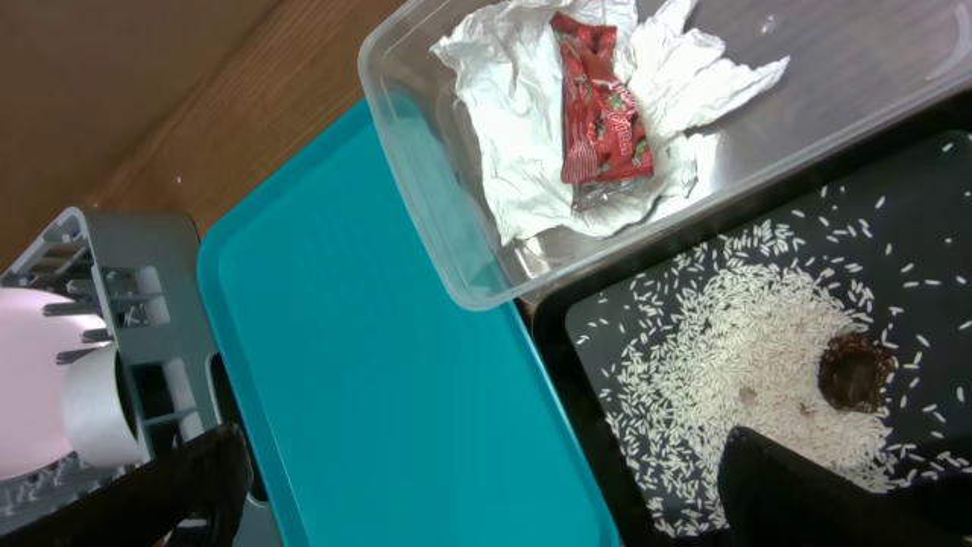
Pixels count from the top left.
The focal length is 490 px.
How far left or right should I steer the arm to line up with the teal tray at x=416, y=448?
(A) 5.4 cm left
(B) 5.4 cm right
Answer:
(A)
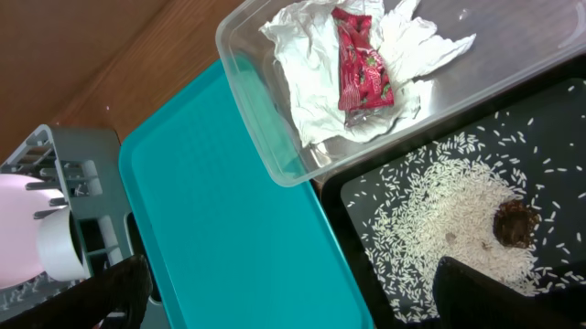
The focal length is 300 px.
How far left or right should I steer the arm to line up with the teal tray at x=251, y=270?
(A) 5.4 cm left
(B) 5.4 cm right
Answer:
(A)
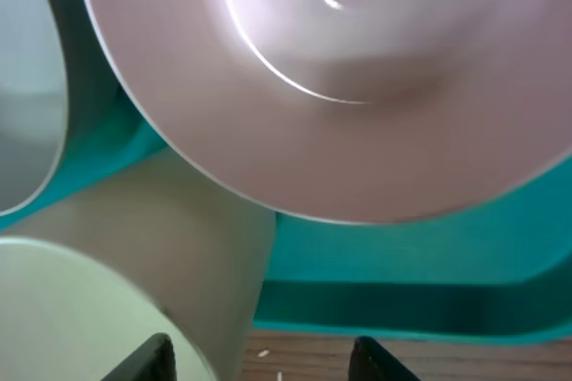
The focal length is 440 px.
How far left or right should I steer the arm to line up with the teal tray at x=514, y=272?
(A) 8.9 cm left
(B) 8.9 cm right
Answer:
(B)
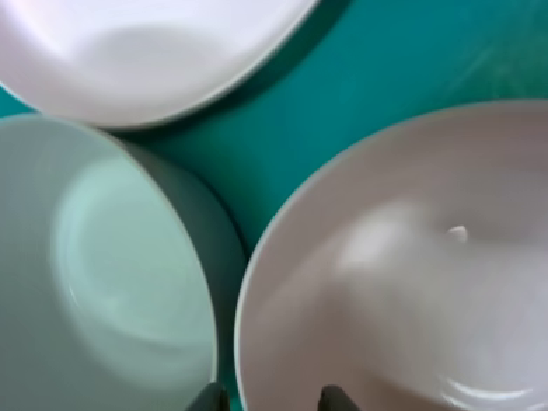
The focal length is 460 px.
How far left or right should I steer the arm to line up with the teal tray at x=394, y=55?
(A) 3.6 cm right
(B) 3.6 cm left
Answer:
(A)
